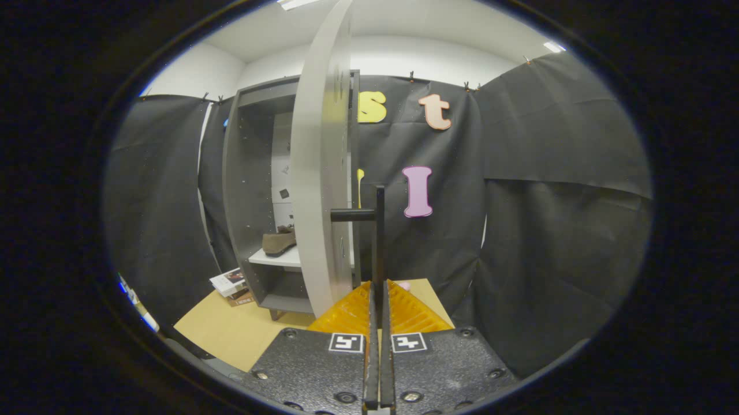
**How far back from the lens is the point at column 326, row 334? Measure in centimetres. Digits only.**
6.1

